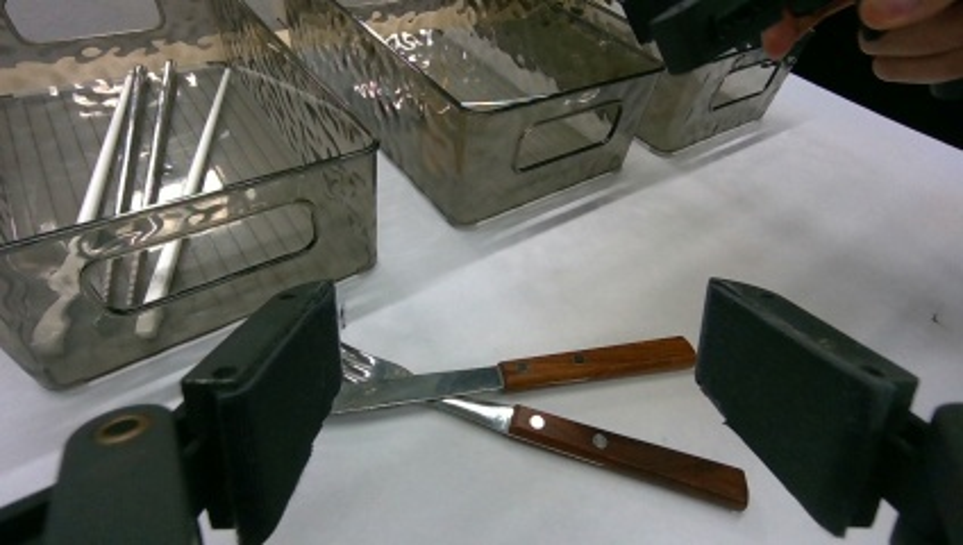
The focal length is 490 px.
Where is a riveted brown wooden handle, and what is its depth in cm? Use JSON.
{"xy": [691, 473], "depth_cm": 19.5}
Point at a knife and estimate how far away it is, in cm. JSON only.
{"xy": [664, 355], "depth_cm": 23.3}
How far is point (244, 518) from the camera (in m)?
0.07
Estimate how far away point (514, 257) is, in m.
0.28
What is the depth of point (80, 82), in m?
0.34
